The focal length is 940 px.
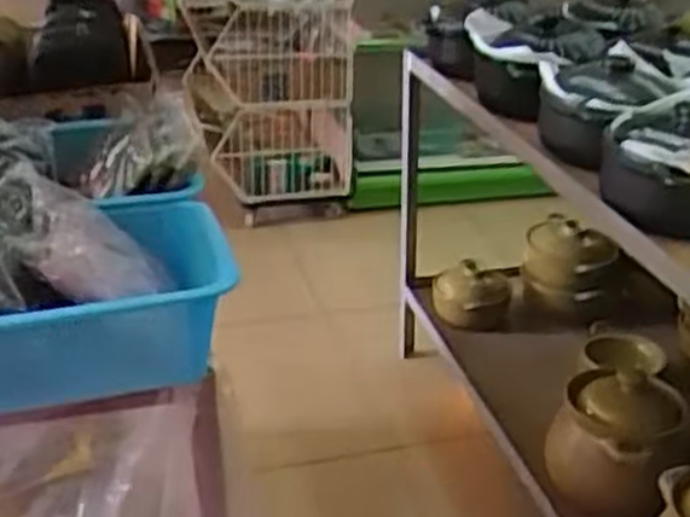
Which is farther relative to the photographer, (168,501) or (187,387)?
(168,501)

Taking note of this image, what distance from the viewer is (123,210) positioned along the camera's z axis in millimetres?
970

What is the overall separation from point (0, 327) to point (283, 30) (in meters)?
2.26

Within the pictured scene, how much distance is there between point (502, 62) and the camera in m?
1.48

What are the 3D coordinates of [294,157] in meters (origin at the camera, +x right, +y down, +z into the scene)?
(-0.143, -0.287, 2.709)

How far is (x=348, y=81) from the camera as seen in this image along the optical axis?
2537mm

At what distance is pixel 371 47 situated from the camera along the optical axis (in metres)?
2.56

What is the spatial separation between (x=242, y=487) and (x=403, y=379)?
0.44 metres

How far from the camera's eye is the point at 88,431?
147.1 cm

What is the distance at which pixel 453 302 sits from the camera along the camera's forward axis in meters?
1.92

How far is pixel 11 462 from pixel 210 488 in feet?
2.54

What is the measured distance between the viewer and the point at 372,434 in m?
1.90

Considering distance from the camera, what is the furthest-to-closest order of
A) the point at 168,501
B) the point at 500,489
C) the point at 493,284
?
the point at 493,284 > the point at 500,489 > the point at 168,501

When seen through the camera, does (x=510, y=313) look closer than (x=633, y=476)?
No

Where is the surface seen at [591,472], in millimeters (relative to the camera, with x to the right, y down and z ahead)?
(381, 332, 1433)

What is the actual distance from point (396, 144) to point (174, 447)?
5.507ft

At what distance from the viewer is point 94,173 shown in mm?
1141

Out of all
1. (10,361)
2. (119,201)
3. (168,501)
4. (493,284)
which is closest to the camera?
(10,361)

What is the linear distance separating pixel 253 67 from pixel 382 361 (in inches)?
36.17

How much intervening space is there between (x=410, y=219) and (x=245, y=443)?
1083 millimetres

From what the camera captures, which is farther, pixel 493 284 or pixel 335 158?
pixel 335 158

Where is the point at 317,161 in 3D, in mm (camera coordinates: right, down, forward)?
(-82, -291, 2837)

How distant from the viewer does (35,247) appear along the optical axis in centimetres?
78.5
